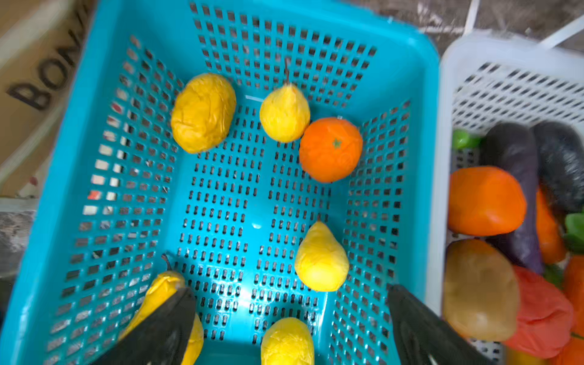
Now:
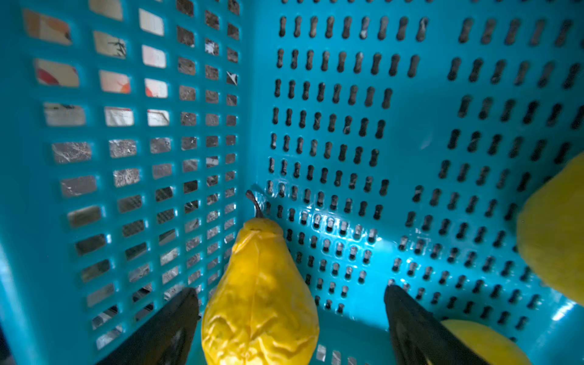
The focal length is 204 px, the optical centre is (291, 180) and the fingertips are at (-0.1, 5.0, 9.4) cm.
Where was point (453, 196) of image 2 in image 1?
[276, 250]
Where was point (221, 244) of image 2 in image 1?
[136, 293]
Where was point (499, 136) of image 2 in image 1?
[289, 222]
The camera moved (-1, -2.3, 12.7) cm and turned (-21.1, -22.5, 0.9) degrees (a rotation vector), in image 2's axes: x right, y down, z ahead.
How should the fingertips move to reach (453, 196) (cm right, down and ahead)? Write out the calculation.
Same point in image 1: (276, 250)
Lens distortion: small
Without the rotation = (276, 250) rotated by (21.1, 22.5, -0.9) degrees = (358, 172)
Shift in x = 358 − 453 = -95 px
Pixels from centre = 358 − 291 = 67 px
Depth = (focal length × move right − pixels from centre × move ahead) ÷ shift = (204 × (-1) − 67 × 12.7) ÷ (-95) = (-204 − 850.9) ÷ (-95) = -1054.9 ÷ (-95) = 11.1 cm
Right of the camera = (x − centre x) × depth ÷ focal length = (453 − 291) × 11.1 ÷ 204 = 8.8 cm
Down from the camera = (y − centre y) × depth ÷ focal length = (196 − 180) × 11.1 ÷ 204 = 0.9 cm
From the fingertips = (right, down, depth) − fingertips = (8.8, 0.9, 11.1) − (-0.1, 5.0, 9.4) = (8.9, -4.1, 1.7) cm
If I closed now, would that point be between the fingertips? no
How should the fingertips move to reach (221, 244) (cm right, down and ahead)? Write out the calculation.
Same point in image 1: (136, 293)
Lens distortion: small, but non-square pixels can throw off triangulation
Depth ≈ 13.4 cm
Right of the camera ≈ -4.6 cm
Down from the camera ≈ 3.9 cm
From the fingertips = (right, down, depth) − fingertips = (-4.6, 3.9, 13.4) − (-0.1, 5.0, 9.4) = (-4.5, -1.1, 4.0) cm
If I closed now, would that point be between the fingertips? no
